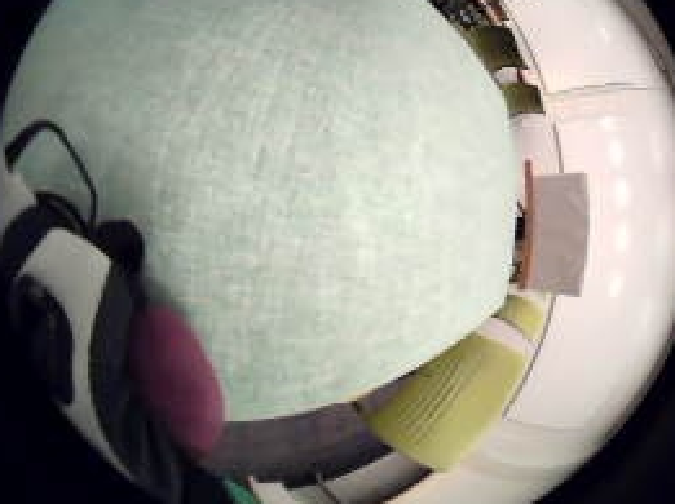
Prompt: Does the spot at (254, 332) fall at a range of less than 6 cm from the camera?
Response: nope

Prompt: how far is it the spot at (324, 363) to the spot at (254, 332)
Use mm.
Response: 48 mm

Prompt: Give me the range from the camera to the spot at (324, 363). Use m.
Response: 0.110 m

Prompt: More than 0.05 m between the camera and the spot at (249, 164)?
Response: yep

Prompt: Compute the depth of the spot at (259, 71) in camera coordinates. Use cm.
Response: 6.3 cm

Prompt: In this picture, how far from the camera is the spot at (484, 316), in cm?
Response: 26.6 cm

